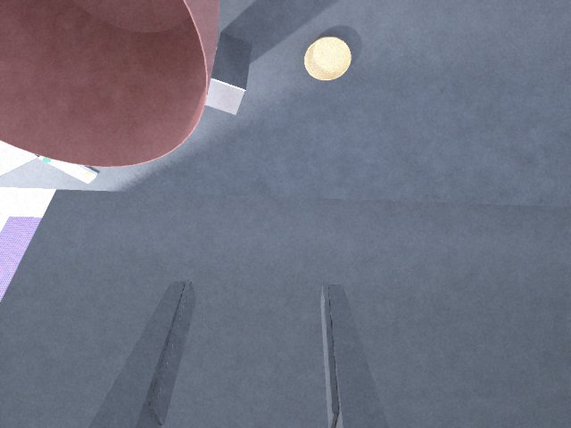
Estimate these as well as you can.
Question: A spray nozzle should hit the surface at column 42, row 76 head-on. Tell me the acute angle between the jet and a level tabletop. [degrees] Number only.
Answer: 6

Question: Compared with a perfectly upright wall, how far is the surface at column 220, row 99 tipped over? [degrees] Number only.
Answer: 90

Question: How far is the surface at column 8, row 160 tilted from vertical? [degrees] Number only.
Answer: 90

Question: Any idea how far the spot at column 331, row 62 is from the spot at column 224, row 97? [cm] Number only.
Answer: 15

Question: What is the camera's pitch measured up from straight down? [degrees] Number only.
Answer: 55

